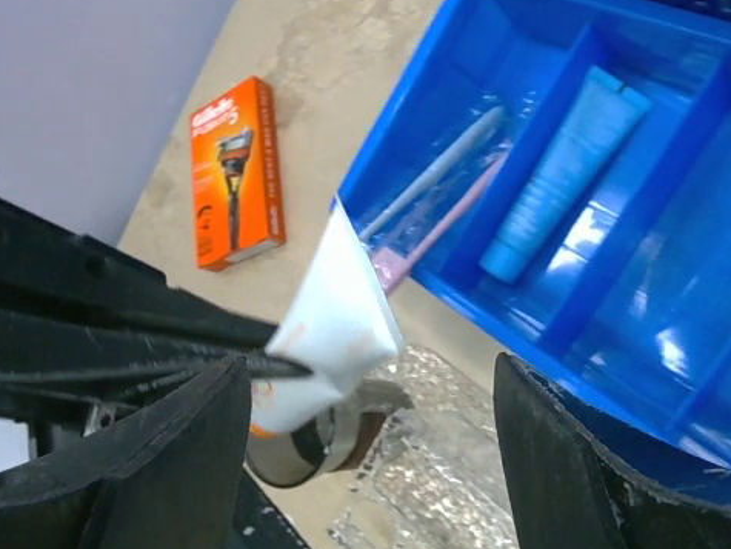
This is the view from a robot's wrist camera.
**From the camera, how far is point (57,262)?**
Depth: 19.5 cm.

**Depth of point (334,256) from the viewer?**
The depth is 18.2 cm.

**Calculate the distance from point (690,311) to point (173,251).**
51.6 cm or so.

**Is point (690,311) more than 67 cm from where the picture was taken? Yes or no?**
no

